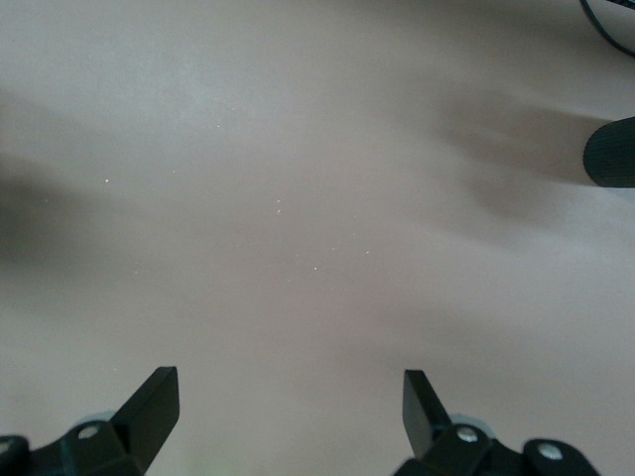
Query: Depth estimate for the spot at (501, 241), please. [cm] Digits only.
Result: 58.1
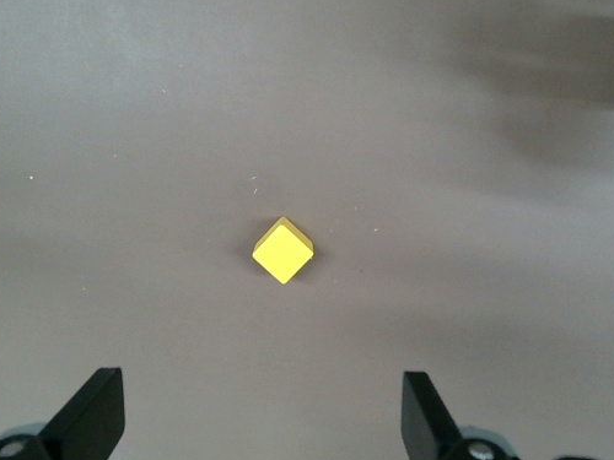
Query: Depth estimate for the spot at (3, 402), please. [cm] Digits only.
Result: 61.6
